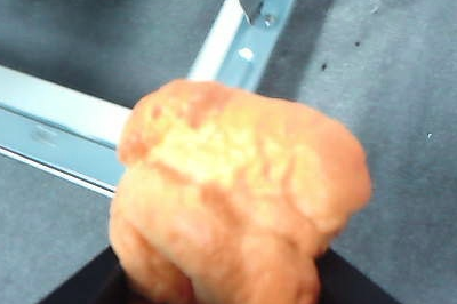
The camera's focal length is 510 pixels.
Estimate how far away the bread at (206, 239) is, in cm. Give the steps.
Physical size: about 4.1 cm
Endpoints: (110, 239), (331, 239)
Size in the image = 331 - 110 = 221 px
Depth = focal length * physical size / size in the image = 510 * 4.1 / 221 = 9.5 cm
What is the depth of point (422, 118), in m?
0.260
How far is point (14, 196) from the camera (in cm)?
28.5
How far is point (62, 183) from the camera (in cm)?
28.3
